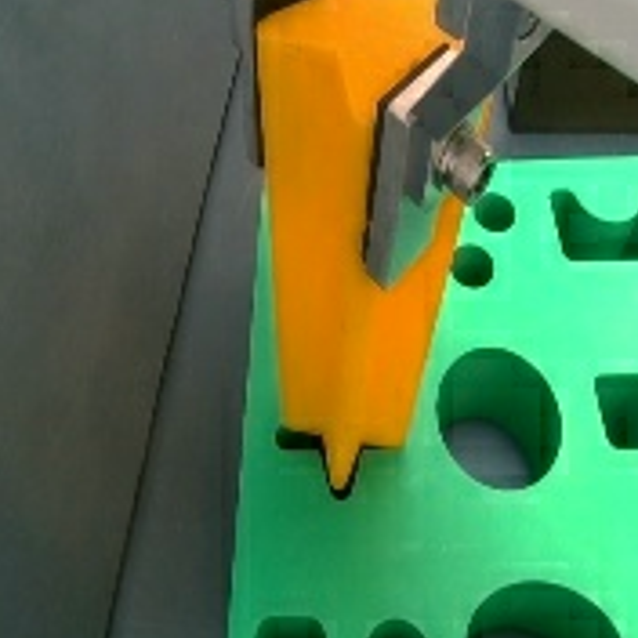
Can you tell how far point (92,154) is from the camera?
[1] 6.0 inches
[2] 2.9 inches
[3] 12.6 inches
[3]
Point (117,212) vs point (81,411): how much deeper into the scene is the first?
[1] 1.8 inches
[2] 3.3 inches
[3] 5.9 inches
[1]
Point (389,157) — depth?
[1] 7.5 inches
[2] 3.4 inches
[3] 5.1 inches
[3]
Please report the distance between the lens and point (338,38).
[1] 12.1 inches
[2] 5.1 inches
[3] 7.9 inches
[2]
Which would the camera see as farther away: point (531,63) or point (396,567)?
[1] point (396,567)
[2] point (531,63)
[2]
